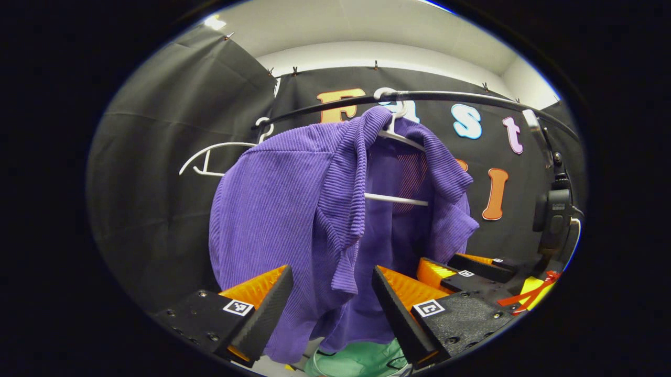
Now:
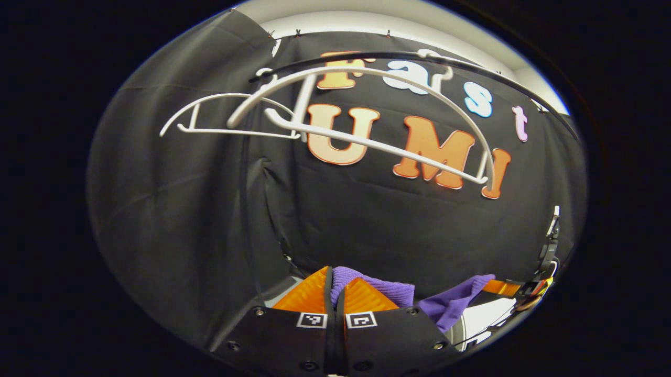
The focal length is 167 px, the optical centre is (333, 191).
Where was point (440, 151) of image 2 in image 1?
hidden
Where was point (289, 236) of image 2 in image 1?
hidden
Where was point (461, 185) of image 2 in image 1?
hidden
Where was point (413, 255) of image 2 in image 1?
hidden
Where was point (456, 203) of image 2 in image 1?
hidden
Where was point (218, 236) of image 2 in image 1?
hidden
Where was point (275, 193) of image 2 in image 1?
hidden
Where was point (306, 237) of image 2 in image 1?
hidden
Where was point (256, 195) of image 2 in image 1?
hidden
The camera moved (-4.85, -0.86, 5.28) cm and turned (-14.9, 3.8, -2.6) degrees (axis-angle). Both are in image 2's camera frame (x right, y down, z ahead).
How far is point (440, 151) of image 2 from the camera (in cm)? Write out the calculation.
Match in image 1: hidden, so can't triangulate
Depth by eye ≈ 61.6 cm
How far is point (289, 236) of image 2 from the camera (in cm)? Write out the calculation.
Match in image 1: hidden, so can't triangulate
Depth by eye ≈ 103.8 cm
